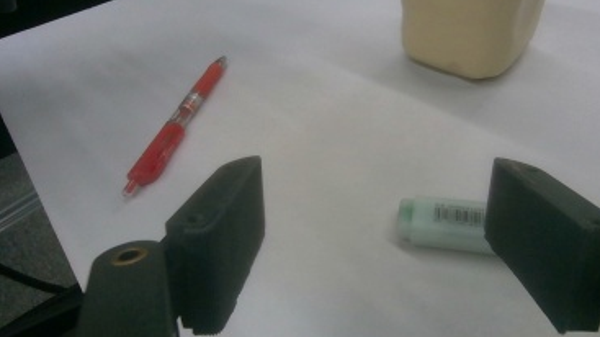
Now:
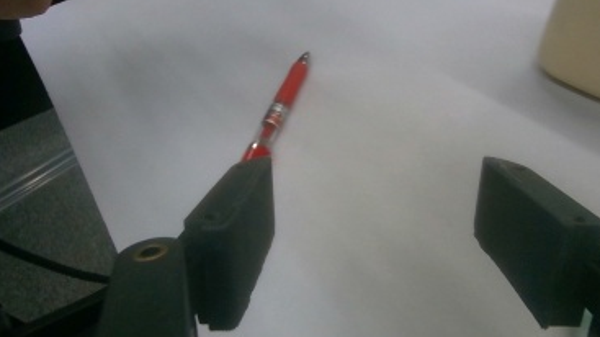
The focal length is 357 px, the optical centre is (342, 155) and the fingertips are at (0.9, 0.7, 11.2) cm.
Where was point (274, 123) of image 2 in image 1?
[190, 108]
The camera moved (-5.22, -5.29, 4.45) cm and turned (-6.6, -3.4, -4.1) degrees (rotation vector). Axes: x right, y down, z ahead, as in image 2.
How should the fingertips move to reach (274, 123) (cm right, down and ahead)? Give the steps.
In image 1: (190, 108)
Lens distortion: small
Corrected for the turn = (190, 108) rotated by (6.6, 3.4, 4.1) degrees = (216, 57)
Shift in y = 57 - 123 = -66 px
Pixels from centre = 57 - 155 = -98 px
Depth = (focal length * move down - pixels from centre * move ahead) / shift = (357 * (-5.29) - (-98) * 4.45) / (-66) = (-1888.53 - (-436.1)) / (-66) = -1452.43 / (-66) = 22.0 cm
Right of the camera = (x - centre x) * depth / focal length = (274 - 342) * 22.0 / 357 = -4.2 cm
Down from the camera = (y - centre y) * depth / focal length = (123 - 155) * 22.0 / 357 = -2.0 cm
From the fingertips = (right, down, depth) - fingertips = (-4.2, -2.0, 22.0) - (0.9, 0.7, 11.2) = (-5.1, -2.7, 10.8) cm
Between the fingers? no
